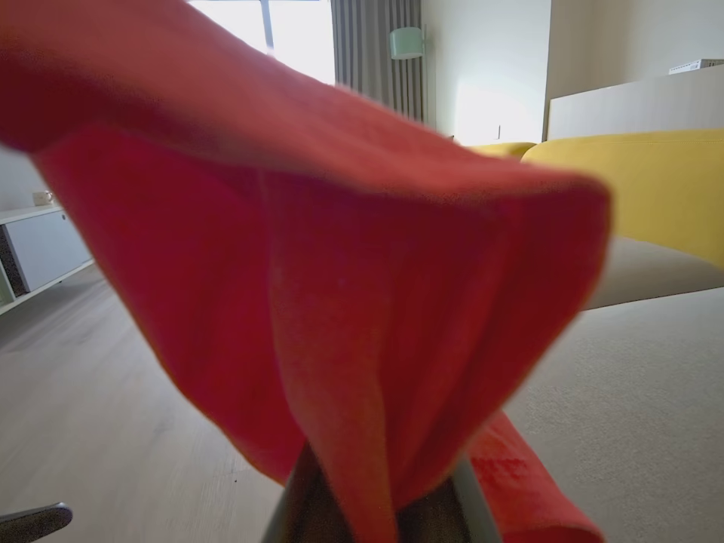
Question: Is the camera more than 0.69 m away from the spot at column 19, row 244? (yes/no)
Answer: Yes

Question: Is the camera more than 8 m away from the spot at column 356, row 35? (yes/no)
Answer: No

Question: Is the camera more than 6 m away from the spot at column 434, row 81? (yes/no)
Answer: No

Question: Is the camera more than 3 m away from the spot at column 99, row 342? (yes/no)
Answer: No

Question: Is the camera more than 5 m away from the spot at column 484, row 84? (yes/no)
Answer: No

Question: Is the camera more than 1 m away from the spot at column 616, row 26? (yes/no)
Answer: Yes

